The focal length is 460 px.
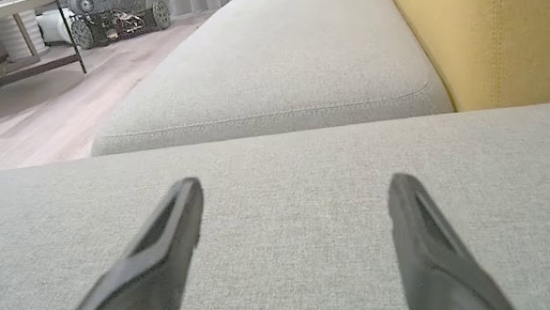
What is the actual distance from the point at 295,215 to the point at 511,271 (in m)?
0.144

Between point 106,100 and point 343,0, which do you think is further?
point 106,100

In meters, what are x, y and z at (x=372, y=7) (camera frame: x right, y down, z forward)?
(0.221, -0.337, 1.045)

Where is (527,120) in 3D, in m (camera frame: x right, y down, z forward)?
(0.229, -0.031, 0.411)

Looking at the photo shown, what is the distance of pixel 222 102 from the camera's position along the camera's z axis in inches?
27.36

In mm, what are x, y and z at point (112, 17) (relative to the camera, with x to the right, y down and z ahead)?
(-1161, -982, 3322)

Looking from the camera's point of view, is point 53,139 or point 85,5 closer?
point 53,139

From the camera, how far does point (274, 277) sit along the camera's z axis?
28.4 centimetres

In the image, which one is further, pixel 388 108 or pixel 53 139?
pixel 53 139

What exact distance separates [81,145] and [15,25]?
205.4 cm

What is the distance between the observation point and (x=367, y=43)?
0.788 m

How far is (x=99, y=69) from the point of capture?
8.768 ft

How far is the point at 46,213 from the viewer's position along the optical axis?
0.422 metres

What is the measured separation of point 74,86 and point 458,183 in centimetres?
241.9

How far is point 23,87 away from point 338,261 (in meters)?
2.747

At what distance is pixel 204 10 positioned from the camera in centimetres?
385.3

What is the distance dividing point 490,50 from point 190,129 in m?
0.418

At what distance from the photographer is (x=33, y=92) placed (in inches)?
97.06

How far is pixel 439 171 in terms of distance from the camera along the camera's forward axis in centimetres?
35.4

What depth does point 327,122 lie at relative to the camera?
65.0cm

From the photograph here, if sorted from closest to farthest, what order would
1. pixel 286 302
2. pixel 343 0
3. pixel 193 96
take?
pixel 286 302
pixel 193 96
pixel 343 0

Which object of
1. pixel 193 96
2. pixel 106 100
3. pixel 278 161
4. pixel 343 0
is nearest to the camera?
pixel 278 161

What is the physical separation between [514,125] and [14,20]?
11.307ft
